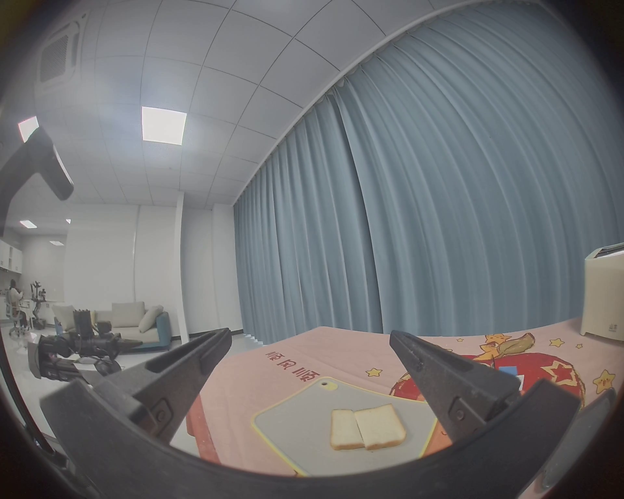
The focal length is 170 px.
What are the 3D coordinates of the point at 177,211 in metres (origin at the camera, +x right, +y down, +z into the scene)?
(-2.476, -0.694, 2.569)

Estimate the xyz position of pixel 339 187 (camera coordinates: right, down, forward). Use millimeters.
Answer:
(218, -495, 1291)

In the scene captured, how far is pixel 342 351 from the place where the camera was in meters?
0.47

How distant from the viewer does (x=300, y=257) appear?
1669 millimetres

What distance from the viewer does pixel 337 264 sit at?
1.31 metres

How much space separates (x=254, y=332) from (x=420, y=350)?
118.04 inches

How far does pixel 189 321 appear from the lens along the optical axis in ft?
8.62

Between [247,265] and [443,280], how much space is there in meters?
2.71

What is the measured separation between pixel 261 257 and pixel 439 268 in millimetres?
2099

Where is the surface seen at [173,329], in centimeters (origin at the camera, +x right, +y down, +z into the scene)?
(-250.9, 144.8, 232.5)

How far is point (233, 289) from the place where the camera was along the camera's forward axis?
3122 millimetres

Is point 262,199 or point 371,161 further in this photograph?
point 262,199

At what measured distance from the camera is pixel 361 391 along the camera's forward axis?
0.26 metres

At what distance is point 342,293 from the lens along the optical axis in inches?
50.12

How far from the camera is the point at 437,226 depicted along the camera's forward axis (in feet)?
2.54

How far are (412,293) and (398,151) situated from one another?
0.90 m

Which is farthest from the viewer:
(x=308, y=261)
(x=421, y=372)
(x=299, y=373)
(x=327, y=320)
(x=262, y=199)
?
(x=262, y=199)

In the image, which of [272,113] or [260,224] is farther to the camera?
[260,224]

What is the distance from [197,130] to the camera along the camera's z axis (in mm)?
1568

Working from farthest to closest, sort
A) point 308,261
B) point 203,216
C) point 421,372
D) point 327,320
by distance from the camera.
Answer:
point 203,216 → point 308,261 → point 327,320 → point 421,372

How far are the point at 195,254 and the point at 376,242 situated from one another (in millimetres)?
3384

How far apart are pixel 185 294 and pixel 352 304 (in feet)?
10.30

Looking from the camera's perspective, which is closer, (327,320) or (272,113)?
(327,320)
